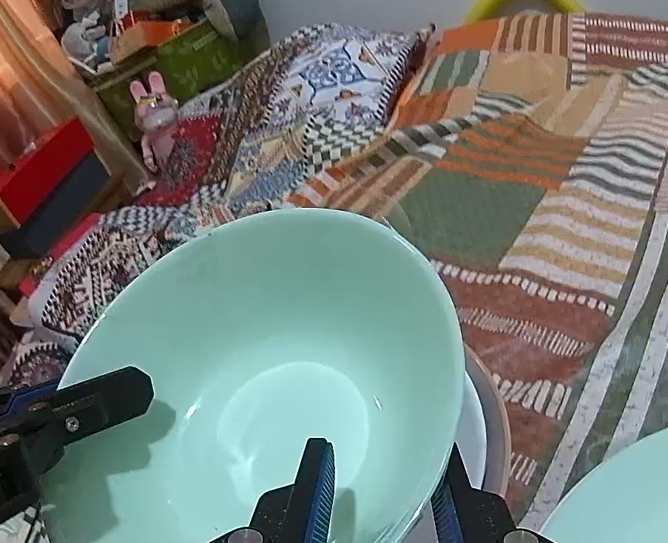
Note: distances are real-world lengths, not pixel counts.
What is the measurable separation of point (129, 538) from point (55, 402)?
0.174 feet

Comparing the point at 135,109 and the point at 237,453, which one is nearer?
the point at 237,453

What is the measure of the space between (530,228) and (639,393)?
0.500 ft

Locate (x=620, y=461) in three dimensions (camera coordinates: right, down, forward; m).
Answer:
(0.113, 0.072, 0.143)

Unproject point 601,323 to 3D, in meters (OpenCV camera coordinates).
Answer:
(0.146, 0.024, 0.220)

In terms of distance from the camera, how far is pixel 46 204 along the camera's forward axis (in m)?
0.808

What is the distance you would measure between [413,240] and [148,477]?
24.6 cm

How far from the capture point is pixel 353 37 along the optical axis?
2.352 ft

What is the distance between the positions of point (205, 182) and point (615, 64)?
686 mm

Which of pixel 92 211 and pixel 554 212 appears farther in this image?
pixel 92 211

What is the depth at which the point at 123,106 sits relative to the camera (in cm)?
140.0

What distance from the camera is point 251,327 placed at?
17.9 centimetres

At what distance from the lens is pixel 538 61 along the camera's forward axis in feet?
1.865

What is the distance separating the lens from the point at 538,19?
0.618 m

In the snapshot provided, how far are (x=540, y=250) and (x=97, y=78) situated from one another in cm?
158.0

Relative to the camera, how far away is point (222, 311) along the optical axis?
0.180m

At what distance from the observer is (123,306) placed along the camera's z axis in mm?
171

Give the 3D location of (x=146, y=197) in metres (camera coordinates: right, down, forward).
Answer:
(-0.370, -0.155, 0.849)

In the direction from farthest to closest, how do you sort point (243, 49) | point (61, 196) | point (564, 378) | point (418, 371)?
1. point (243, 49)
2. point (61, 196)
3. point (564, 378)
4. point (418, 371)

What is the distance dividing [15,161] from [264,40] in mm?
1050

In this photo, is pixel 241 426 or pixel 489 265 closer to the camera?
pixel 241 426

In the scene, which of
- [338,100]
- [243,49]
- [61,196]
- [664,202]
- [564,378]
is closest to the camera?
[564,378]

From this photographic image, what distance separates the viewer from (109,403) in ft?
0.463
